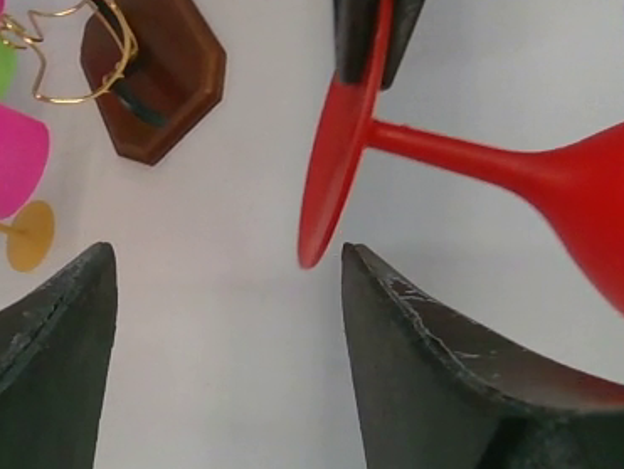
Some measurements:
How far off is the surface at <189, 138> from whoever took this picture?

55.4 centimeters

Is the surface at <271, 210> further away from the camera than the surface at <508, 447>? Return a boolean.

true

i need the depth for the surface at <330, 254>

45.6 centimeters

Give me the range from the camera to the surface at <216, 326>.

49.2 centimeters

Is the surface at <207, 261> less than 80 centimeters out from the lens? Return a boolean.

true

